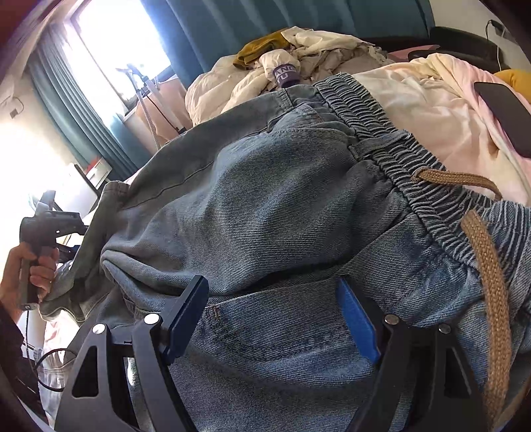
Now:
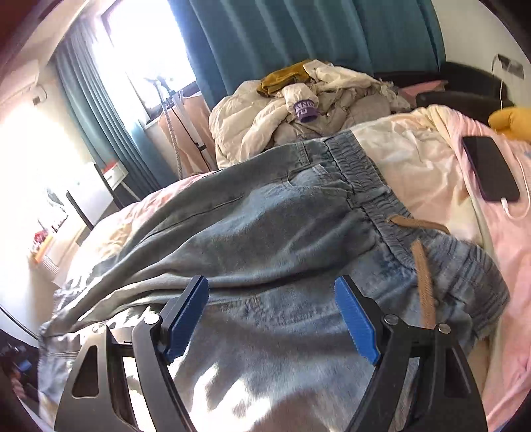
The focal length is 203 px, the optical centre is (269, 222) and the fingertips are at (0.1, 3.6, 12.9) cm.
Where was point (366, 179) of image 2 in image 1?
[372, 121]
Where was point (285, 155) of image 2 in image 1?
[262, 104]
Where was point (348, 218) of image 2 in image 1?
[353, 176]
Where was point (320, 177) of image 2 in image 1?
[306, 118]
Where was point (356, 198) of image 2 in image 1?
[362, 145]
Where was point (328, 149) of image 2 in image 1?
[317, 91]
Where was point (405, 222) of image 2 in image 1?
[440, 177]
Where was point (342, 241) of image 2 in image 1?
[350, 212]
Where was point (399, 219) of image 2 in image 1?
[430, 174]
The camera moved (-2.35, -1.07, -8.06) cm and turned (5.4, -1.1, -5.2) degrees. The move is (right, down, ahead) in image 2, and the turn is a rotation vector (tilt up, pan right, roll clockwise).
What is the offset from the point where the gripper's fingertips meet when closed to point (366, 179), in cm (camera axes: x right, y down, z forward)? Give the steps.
In image 1: (372, 121)
Lens distortion: too large to triangulate
Depth: about 23.5 cm
Right of the camera: about 12.4 cm
Down from the camera: about -5.5 cm
From the fingertips = (right, down, depth) - fingertips = (12.4, -5.5, 23.5) - (0.1, 3.6, 12.9) = (12.3, -9.1, 10.6) cm
Between the fingers? no
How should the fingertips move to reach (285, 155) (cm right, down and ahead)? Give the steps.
In image 1: (262, 104)
Lens distortion: too large to triangulate
Depth: about 31.0 cm
Right of the camera: about 2.5 cm
Down from the camera: about -10.6 cm
From the fingertips = (right, down, depth) - fingertips = (2.5, -10.6, 31.0) - (0.1, 3.6, 12.9) = (2.4, -14.2, 18.1) cm
Between the fingers? no
